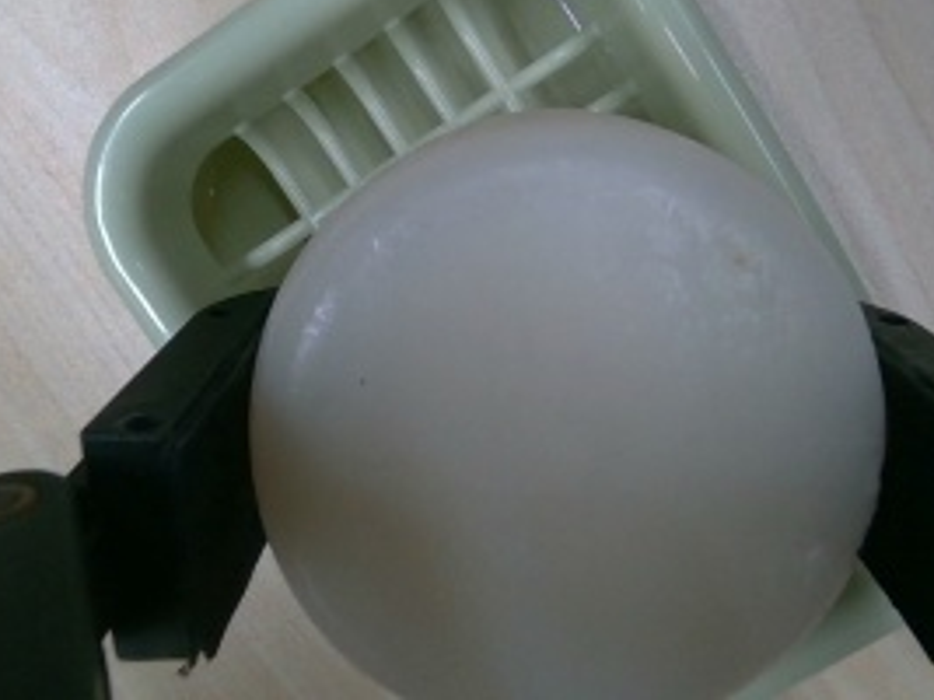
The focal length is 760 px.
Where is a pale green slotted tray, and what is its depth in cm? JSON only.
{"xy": [498, 1], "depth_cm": 11.3}
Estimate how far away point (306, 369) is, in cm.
7.3
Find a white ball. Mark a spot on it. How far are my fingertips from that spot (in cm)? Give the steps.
Where the fingertips would meet: at (527, 324), depth ≈ 11.2 cm
White ball: at (568, 386), depth ≈ 7.1 cm
Forward = object depth − fingertip depth = 7.1 − 11.2 = -4.1 cm
Right of the fingertips ≈ 0.1 cm
Down from the fingertips ≈ 0.3 cm
Total distance = √(forward² + right² + down²) = √((-4.1)² + 0.1² + 0.3²) = 4.1 cm
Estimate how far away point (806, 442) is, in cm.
7.3
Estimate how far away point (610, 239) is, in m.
0.070
